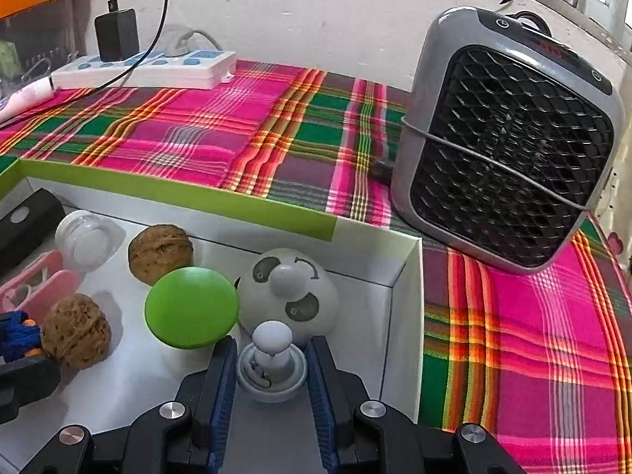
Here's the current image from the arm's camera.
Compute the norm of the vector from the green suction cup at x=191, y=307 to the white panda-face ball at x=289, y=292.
~3.8cm.
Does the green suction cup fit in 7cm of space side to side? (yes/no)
Yes.
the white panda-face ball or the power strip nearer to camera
The white panda-face ball.
